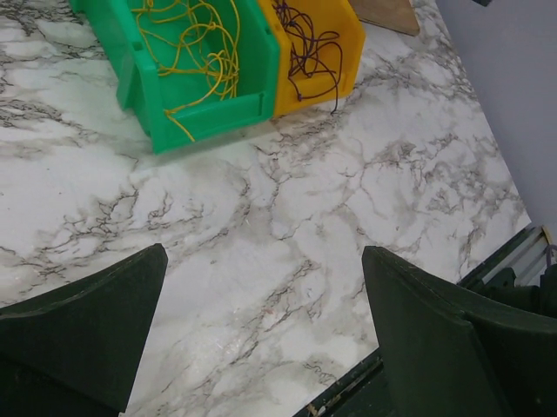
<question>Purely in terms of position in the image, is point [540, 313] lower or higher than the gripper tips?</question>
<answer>Lower.</answer>
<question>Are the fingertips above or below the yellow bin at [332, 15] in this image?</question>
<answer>Below.</answer>
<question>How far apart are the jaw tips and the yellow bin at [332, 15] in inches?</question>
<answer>12.6 in.</answer>
